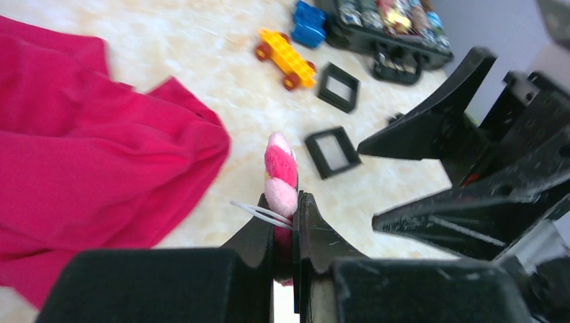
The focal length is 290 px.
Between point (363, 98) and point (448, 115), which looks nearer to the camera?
point (448, 115)

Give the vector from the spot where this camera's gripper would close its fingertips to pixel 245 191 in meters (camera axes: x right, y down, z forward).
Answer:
(-0.057, 0.019, 0.220)

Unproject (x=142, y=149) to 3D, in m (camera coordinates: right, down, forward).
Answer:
(-0.130, -0.010, 0.256)

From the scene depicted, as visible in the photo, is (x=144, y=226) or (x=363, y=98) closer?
(x=144, y=226)

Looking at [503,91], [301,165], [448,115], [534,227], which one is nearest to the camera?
[534,227]

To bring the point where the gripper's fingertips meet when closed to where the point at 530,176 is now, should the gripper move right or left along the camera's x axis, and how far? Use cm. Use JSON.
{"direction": "right", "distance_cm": 12.7}

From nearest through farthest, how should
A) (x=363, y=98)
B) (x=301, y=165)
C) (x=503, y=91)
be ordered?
(x=503, y=91) < (x=301, y=165) < (x=363, y=98)

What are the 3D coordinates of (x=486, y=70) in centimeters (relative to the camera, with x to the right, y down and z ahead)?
(14.2, -6.6, 20.8)

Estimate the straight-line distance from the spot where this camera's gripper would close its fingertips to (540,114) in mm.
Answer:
159

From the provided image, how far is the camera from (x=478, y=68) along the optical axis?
0.680ft

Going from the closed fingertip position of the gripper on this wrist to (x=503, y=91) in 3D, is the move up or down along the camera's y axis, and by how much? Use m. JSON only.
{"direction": "up", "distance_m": 0.070}

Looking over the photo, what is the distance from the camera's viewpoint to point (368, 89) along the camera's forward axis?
22.05 inches

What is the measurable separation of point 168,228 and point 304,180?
0.191m

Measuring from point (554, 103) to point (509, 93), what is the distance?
0.045 metres

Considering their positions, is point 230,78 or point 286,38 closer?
point 230,78

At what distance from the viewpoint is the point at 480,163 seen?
215mm

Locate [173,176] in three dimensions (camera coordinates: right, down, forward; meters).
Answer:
(-0.114, 0.015, 0.283)

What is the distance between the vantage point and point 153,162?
0.262m

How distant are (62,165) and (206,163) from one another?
0.448 feet

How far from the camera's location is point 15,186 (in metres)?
0.221

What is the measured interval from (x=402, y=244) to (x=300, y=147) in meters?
0.220

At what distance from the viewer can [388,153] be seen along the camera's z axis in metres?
0.259

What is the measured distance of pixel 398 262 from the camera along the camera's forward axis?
34 mm

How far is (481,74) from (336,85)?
32.5cm

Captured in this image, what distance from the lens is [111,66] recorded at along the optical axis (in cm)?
35.5

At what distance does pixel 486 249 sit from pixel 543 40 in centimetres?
65.3

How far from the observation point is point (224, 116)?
0.397 metres
